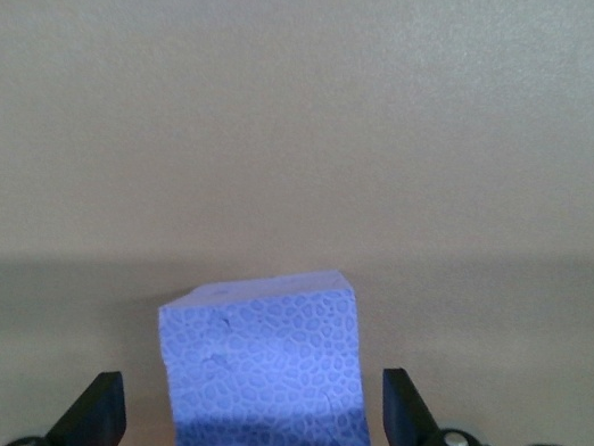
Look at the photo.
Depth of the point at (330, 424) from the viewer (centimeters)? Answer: 13.6
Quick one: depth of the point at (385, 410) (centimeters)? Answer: 14.7
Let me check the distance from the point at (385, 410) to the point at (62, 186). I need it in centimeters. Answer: 15.9
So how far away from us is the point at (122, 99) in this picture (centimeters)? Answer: 18.3
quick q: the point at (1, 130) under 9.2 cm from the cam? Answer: no
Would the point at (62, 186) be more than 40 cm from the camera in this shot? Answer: no
